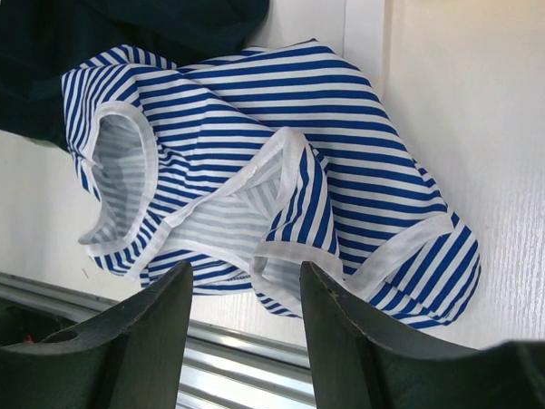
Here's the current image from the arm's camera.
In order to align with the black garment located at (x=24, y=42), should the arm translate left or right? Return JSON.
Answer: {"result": "left"}
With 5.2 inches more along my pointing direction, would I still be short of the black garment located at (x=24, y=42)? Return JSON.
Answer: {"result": true}
